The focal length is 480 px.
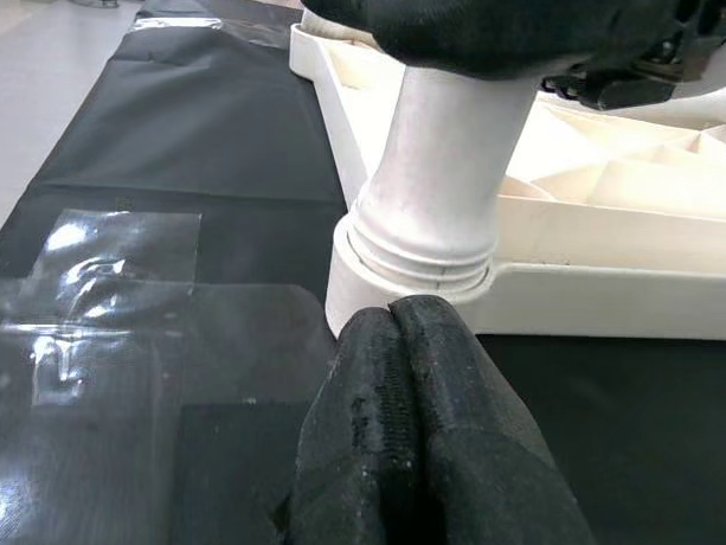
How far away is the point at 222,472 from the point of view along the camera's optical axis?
145 mm

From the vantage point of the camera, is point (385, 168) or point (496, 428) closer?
point (496, 428)

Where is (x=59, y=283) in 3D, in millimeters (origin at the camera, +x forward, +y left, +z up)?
(191, 123, -5)

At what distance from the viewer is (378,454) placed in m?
0.06

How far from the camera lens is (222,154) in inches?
11.61

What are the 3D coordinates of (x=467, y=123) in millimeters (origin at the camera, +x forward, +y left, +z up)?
(134, -30, 43)

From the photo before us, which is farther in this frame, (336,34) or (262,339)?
(336,34)

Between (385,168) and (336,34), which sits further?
(336,34)

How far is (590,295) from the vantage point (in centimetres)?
19.7

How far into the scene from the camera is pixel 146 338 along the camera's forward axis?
0.579 ft

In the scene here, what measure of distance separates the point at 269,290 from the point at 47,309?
8.5cm

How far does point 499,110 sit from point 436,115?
0.02 m

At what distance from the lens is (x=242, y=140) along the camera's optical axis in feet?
1.03

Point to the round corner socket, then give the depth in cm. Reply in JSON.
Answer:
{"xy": [373, 286], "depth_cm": 16.6}

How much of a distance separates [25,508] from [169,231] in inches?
5.18

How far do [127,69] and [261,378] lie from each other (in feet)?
1.03

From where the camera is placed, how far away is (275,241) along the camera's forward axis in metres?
0.24

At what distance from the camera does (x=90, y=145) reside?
0.27 metres
